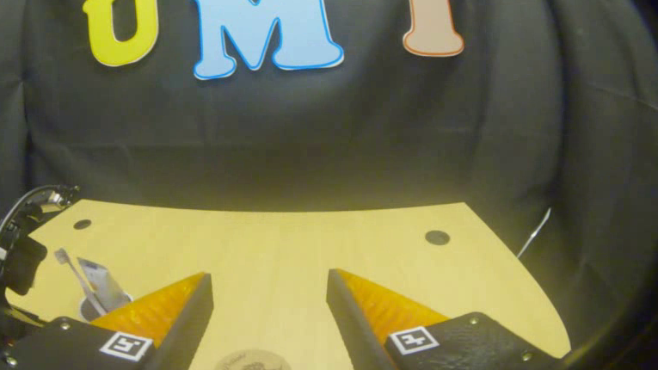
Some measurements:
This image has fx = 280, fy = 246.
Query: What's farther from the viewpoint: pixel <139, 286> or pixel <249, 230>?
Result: Pixel <249, 230>.
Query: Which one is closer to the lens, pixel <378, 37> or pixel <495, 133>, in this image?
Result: Pixel <378, 37>.
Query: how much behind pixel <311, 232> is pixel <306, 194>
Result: Roughly 3.8 inches.
